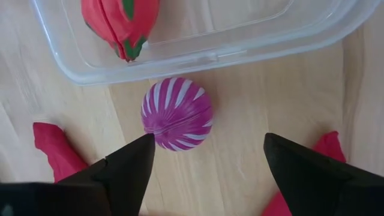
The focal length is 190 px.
Prompt: Along the approach direction, how far must the gripper still advance to reach the purple-and-white striped ball at (x=177, y=114)? In millimetres, please. Digits only.
Response: 18

Prompt: Move the jaws to point at the purple-and-white striped ball at (x=177, y=114): how far each way? In millimetres, please.
Response: left by 20 and up by 11

